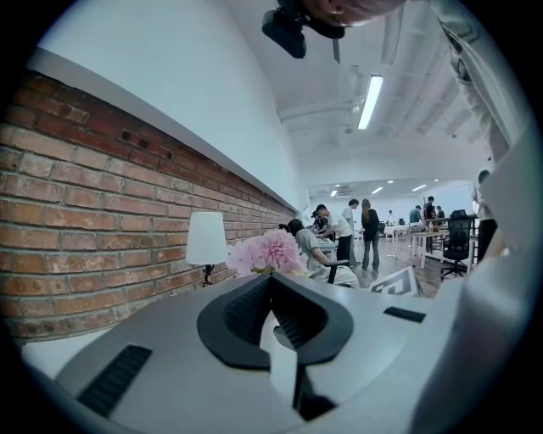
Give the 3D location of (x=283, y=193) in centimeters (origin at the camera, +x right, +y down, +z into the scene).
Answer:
(16.5, -25.9, 158.3)

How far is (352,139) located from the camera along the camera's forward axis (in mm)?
2582

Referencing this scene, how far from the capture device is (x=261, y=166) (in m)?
0.981

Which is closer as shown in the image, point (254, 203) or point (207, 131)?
point (207, 131)

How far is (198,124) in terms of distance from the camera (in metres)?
0.401

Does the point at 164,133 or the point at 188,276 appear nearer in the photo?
the point at 164,133

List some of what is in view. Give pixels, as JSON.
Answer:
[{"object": "flowers", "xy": [270, 250]}]

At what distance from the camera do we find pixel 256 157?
89.1 cm

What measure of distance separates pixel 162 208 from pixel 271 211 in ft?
3.874

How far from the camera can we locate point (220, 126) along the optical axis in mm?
518

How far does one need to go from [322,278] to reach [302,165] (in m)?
2.811

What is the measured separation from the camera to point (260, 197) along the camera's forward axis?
1.235m

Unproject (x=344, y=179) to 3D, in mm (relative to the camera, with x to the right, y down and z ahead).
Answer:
(1837, -868, 2847)

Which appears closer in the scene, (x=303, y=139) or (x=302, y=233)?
(x=302, y=233)

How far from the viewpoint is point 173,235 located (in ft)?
1.427

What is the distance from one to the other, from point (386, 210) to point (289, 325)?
6.889 meters

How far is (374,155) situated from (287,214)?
279.4 centimetres

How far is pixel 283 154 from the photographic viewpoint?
1744 mm
